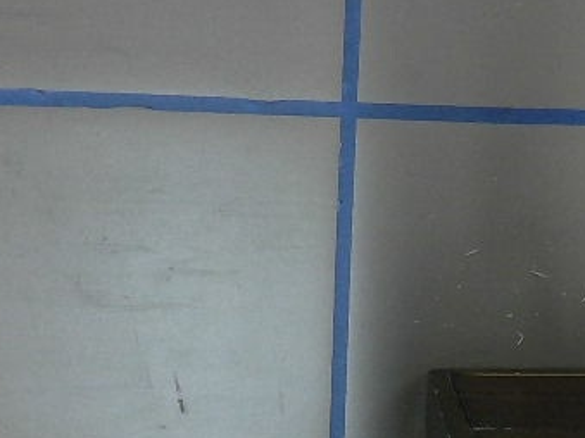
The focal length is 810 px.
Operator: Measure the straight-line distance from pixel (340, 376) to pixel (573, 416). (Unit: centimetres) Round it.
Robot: Approximately 16 cm
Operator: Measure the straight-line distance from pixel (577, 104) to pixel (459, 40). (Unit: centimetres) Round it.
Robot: Approximately 8 cm
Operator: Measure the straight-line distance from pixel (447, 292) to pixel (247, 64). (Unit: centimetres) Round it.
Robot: Approximately 19 cm
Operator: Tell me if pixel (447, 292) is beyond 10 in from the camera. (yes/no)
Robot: Yes
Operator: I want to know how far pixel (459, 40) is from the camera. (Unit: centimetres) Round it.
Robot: Approximately 49 cm
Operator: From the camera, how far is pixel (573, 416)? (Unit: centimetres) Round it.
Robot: Approximately 41 cm
